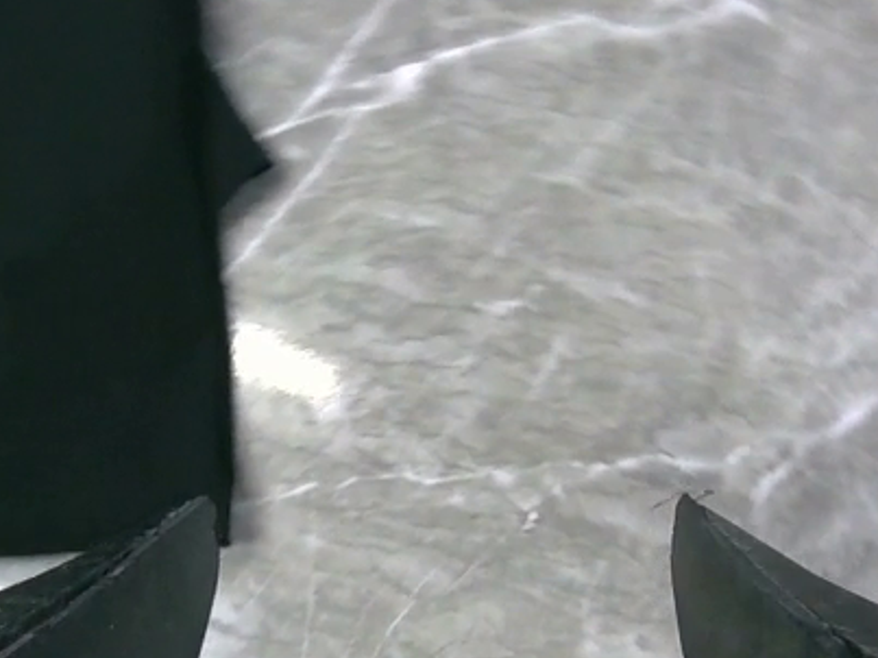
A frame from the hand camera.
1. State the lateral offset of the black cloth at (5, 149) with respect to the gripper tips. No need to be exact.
0.18m left
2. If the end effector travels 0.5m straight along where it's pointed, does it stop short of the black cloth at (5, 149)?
No
